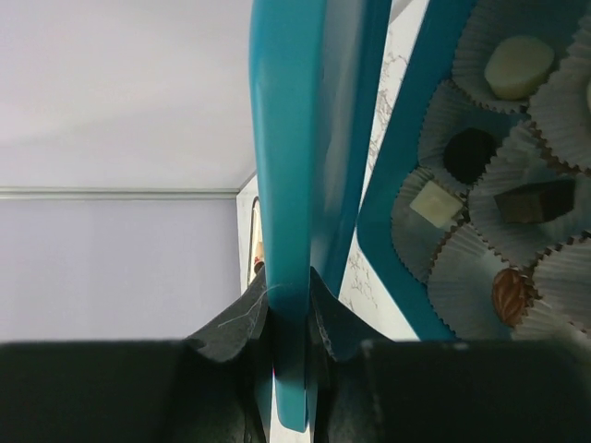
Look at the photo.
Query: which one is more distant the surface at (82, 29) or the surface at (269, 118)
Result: For the surface at (82, 29) versus the surface at (269, 118), the deeper object is the surface at (82, 29).
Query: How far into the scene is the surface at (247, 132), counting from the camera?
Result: Seen from the camera, the surface at (247, 132) lies at a depth of 62.5 cm.
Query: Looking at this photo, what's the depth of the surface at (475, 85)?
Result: From the viewpoint of this photo, the surface at (475, 85) is 21.0 cm away.
